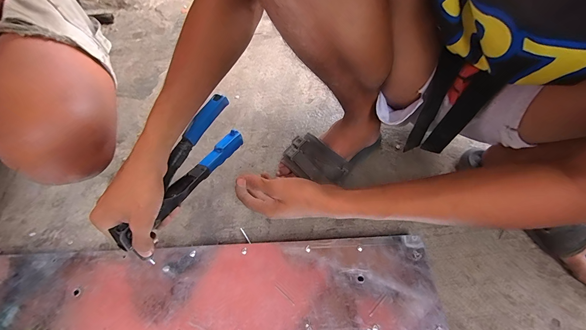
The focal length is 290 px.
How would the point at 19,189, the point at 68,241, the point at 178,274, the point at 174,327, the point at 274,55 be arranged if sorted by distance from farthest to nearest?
the point at 274,55 → the point at 19,189 → the point at 68,241 → the point at 178,274 → the point at 174,327

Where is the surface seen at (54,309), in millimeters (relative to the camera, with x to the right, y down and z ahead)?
(-324, 196, 387)

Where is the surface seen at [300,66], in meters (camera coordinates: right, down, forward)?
(0.019, -0.252, 0.734)

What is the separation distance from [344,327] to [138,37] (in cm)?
91.5

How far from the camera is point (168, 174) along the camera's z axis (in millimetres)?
365

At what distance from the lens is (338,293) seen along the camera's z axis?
396 millimetres

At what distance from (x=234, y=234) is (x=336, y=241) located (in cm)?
17.3

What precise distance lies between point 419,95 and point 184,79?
0.998 feet

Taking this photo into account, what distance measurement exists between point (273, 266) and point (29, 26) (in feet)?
1.393

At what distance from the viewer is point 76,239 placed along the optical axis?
479mm

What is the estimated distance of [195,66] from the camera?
0.338 metres

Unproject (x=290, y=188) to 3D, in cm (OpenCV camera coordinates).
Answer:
(-0.3, 2.9, 35.8)

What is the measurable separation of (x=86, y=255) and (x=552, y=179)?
0.575 m

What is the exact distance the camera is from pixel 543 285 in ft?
1.391

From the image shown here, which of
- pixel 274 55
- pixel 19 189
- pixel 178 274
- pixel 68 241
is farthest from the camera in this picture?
pixel 274 55

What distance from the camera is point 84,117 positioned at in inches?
12.78

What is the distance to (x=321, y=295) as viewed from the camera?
1.298 feet

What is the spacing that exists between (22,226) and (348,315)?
0.560 m

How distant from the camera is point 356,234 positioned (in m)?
0.478

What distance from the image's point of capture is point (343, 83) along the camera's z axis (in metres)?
0.347

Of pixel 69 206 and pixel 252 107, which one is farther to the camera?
pixel 252 107

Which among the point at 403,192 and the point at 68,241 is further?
the point at 68,241

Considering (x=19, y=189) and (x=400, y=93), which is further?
(x=19, y=189)
